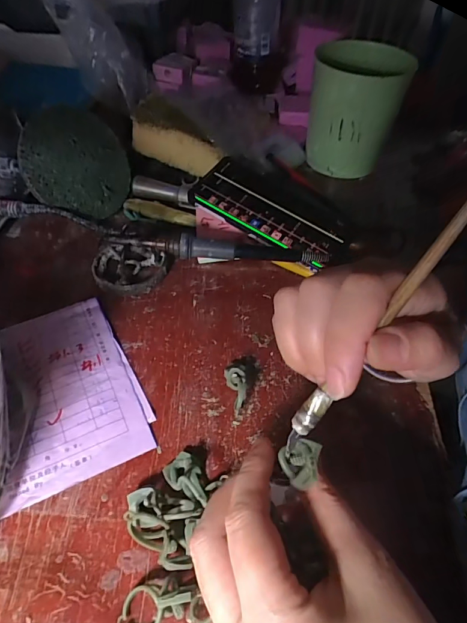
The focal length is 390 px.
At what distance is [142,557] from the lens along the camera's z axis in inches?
8.71

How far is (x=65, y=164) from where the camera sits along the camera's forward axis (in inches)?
15.51

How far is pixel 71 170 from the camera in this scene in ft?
1.303

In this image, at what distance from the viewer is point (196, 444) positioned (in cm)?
26.8

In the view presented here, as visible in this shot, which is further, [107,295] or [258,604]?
[107,295]

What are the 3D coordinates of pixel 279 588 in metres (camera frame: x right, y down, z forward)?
(0.017, 0.100, 0.136)

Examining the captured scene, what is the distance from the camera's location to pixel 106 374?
30.0 cm

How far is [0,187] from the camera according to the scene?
394 millimetres

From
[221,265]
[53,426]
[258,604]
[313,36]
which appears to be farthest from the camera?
[313,36]

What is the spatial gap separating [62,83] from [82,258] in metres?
0.242

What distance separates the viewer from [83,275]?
36.8 cm

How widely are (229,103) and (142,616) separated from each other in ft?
1.865

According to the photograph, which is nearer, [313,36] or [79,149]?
[79,149]

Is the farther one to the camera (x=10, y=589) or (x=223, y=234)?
(x=223, y=234)

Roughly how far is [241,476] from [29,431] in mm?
172

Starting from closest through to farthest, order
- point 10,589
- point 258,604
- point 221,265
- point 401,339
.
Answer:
point 258,604
point 401,339
point 10,589
point 221,265

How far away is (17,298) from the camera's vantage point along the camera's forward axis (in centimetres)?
35.1

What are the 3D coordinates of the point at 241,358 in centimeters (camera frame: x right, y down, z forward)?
(0.7, 3.9, 31.7)

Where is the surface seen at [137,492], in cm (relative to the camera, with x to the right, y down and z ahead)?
(-5.8, 11.1, 23.3)

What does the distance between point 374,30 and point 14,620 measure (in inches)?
31.26

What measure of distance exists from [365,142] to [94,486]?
1.559 ft

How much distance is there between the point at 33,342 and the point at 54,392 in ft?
0.176

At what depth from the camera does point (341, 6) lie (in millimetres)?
571
